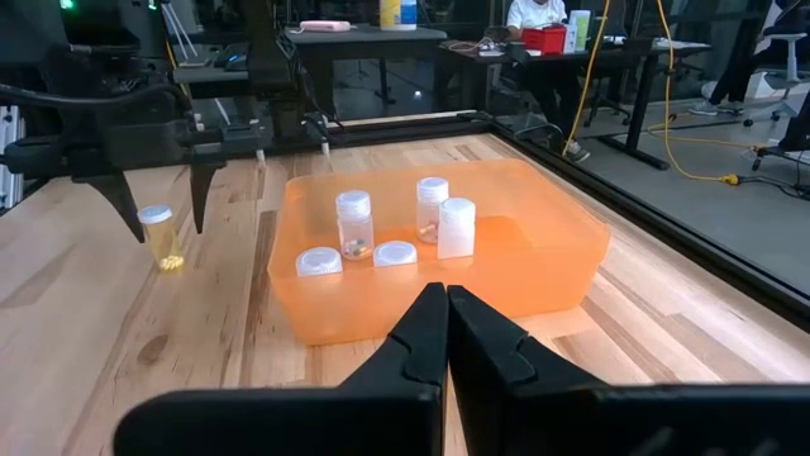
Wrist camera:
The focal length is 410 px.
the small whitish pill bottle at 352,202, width 32 millimetres
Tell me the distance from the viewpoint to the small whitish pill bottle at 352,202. 362 millimetres
